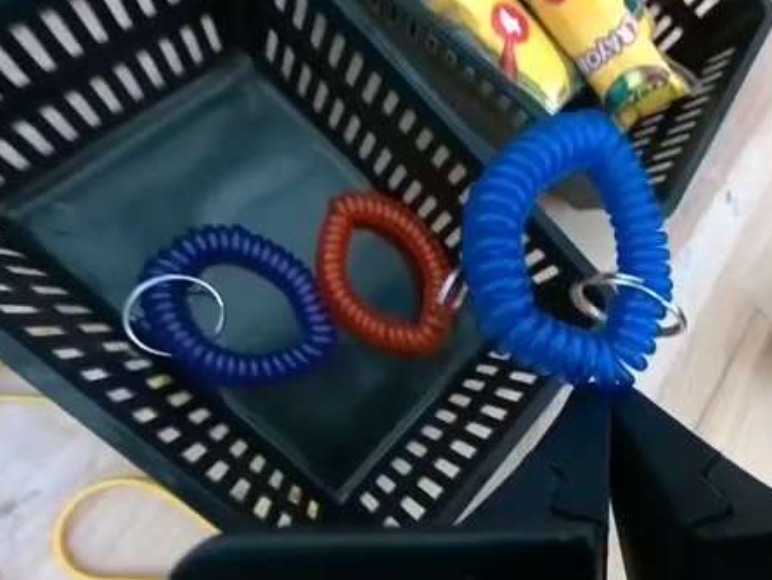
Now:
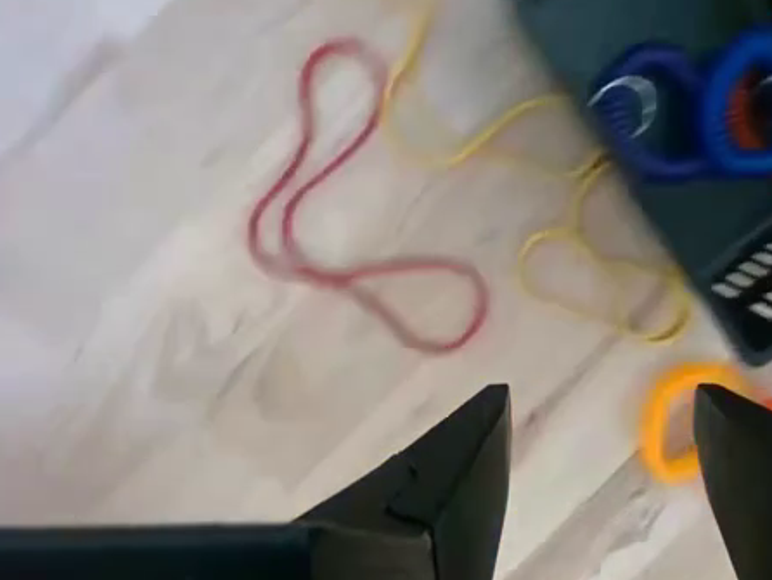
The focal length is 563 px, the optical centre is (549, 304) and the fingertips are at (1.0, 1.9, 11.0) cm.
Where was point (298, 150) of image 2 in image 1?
out of view
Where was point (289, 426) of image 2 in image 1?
out of view
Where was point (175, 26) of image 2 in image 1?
out of view
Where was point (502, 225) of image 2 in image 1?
[26, 493]
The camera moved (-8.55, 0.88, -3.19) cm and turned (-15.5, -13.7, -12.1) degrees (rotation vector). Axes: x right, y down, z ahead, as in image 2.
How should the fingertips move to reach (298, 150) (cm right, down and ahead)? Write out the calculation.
In image 1: out of view, so can't triangulate
Depth by eye ≈ 19.1 cm
Right of the camera = (x − centre x) × depth / focal length = (298 − 549) × 19.1 / 563 = -8.5 cm
Down from the camera = (y − centre y) × depth / focal length = (150 − 304) × 19.1 / 563 = -5.2 cm
From the fingertips = (right, down, depth) − fingertips = (-8.5, -5.2, 19.1) − (1.0, 1.9, 11.0) = (-9.5, -7.1, 8.1) cm
Between the fingers? no
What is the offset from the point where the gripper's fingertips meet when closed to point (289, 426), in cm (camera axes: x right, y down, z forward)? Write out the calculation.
In image 1: out of view, so can't triangulate
Depth by eye ≈ 21.0 cm
Right of the camera = (x − centre x) × depth / focal length = (289 − 549) × 21.0 / 563 = -9.7 cm
Down from the camera = (y − centre y) × depth / focal length = (426 − 304) × 21.0 / 563 = 4.6 cm
From the fingertips = (right, down, depth) − fingertips = (-9.7, 4.6, 21.0) − (1.0, 1.9, 11.0) = (-10.7, 2.7, 10.0) cm
Between the fingers? no
